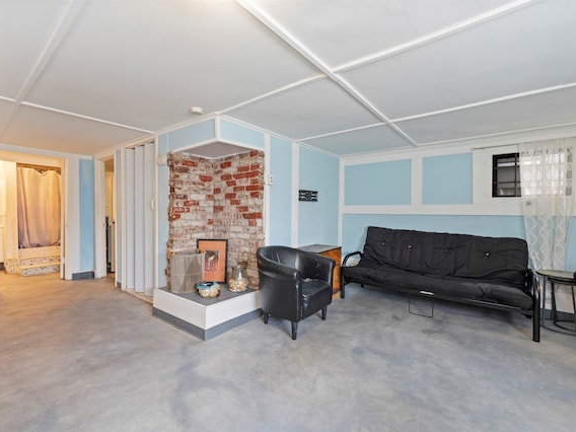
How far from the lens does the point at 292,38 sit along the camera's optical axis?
162cm

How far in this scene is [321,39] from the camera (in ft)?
5.36

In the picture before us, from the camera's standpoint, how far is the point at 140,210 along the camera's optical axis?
158 inches

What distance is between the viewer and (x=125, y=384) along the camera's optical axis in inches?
78.8

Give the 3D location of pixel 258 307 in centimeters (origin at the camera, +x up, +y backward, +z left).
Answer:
(-107, -327, 35)

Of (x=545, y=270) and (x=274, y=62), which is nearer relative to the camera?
(x=274, y=62)

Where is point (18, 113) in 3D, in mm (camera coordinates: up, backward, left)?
(1069, -2908, 2799)

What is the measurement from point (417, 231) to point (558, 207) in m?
1.57

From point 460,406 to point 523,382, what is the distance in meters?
0.67

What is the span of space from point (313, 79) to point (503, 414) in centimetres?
258

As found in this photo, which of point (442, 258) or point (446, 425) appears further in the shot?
point (442, 258)

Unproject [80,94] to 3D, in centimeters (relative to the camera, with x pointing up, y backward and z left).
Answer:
(105, -244, 181)

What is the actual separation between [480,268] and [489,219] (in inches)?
30.7

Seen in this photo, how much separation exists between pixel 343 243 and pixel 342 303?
59.0 inches

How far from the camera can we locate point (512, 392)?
195cm

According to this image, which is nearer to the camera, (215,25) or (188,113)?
(215,25)

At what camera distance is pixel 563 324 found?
3.13 metres

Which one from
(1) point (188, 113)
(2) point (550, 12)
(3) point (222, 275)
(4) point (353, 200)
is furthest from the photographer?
(4) point (353, 200)

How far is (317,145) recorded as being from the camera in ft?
13.9

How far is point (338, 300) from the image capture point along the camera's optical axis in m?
3.93

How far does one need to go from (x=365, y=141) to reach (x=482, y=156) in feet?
5.22

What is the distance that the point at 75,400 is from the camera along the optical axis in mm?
1839

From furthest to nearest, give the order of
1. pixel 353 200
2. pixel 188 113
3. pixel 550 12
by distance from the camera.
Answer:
pixel 353 200 → pixel 188 113 → pixel 550 12
